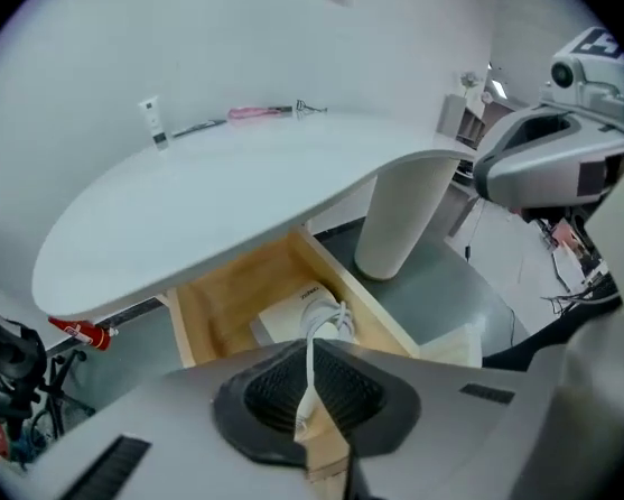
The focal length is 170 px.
[request] Find the distance between the spot at 383,224 and the camera. Measure in centimetres. Tell me briefly.
[reply] Maybe 72.6 centimeters.
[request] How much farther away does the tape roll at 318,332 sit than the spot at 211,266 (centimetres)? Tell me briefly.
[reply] I don't see a tape roll.
[request] what is distance of the open drawer at 211,305 to the camera
Measure in centimetres. Tell me briefly.
[reply] Somewhere near 26.3 centimeters.
